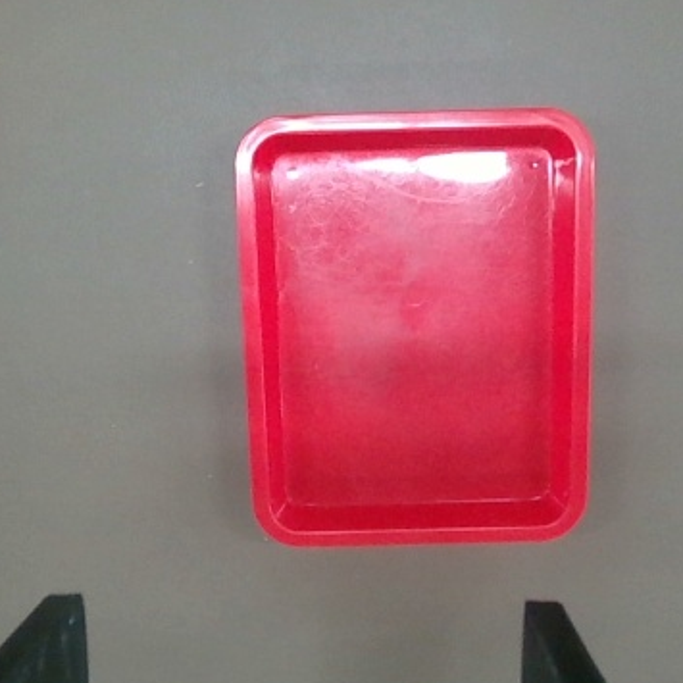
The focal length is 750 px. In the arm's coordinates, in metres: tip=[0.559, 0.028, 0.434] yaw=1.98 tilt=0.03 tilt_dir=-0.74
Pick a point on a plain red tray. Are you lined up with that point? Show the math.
Plain red tray: at (418, 245)
Where the gripper would land: (354, 351)
Error right in the image ≈ 0.051 m
Error up in the image ≈ 0.083 m
Image right, in the arm's axes = (cos(yaw), sin(yaw)) = (cos(1.98), sin(1.98)) = (-0.398, 0.917)
Image up, in the arm's axes = (-sin(yaw), cos(yaw)) = (-0.917, -0.398)
Move = error right × image right + error up × image up = 0.051 × (-0.398, 0.917) + 0.083 × (-0.917, -0.398) = (-0.096, 0.014) m
Goal = tip + move = (0.559, 0.028) + (-0.096, 0.014) = (0.463, 0.042) m
Distance to move = √((-0.096)² + 0.014²) = 0.097 m
Lined up (within 0.02 m)? 0.097 ≥ 0.02, so no
